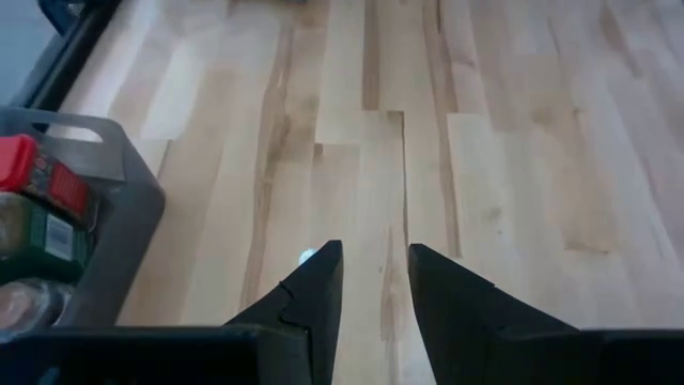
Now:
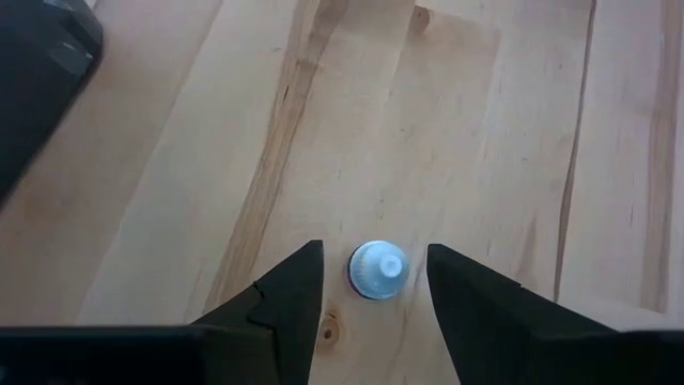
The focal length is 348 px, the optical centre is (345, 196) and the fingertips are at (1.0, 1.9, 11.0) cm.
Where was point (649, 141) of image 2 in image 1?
[440, 181]
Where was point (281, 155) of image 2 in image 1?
[263, 229]
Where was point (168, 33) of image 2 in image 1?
[195, 184]
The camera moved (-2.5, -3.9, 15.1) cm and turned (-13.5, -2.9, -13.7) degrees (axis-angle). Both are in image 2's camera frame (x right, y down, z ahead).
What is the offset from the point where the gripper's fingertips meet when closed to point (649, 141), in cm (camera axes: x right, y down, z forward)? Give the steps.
Match in image 1: (440, 181)
Lens distortion: small
Without the rotation = (440, 181) rotated by (13.5, 2.9, 13.7) degrees = (473, 123)
Parallax in x = 473 − 649 = -176 px
Pixels from centre = 473 − 345 = 128 px
Depth = (focal length × move right − pixels from centre × move ahead) / parallax = (348 × (-2.5) − 128 × 15.1) / (-176) = (-870 − 1932.8) / (-176) = -2802.8 / (-176) = 15.9 cm
Right of the camera ≈ 14.1 cm
Down from the camera ≈ -2.5 cm
From the fingertips = (right, down, depth) − fingertips = (14.1, -2.5, 15.9) − (1.0, 1.9, 11.0) = (13.1, -4.4, 4.9) cm
If I closed now, would that point be between the fingertips? no
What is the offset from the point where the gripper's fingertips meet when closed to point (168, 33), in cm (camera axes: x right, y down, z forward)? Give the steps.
Match in image 1: (195, 184)
Lens distortion: small
Without the rotation = (195, 184) rotated by (13.5, 2.9, 13.7) degrees = (226, 67)
Parallax in x = 226 − 168 = 58 px
Pixels from centre = 226 − 345 = -119 px
Depth = (focal length × move right − pixels from centre × move ahead) / parallax = (348 × (-2.5) − (-119) × 15.1) / 58 = (-870 − (-1796.9)) / 58 = 926.9 / 58 = 16.0 cm
Right of the camera = (x − centre x) × depth / focal length = (168 − 345) × 16.0 / 348 = -8.1 cm
Down from the camera = (y − centre y) × depth / focal length = (33 − 196) × 16.0 / 348 = -7.5 cm
From the fingertips = (right, down, depth) − fingertips = (-8.1, -7.5, 16.0) − (1.0, 1.9, 11.0) = (-9.1, -9.4, 5.0) cm
If I closed now, would that point be between the fingertips? no
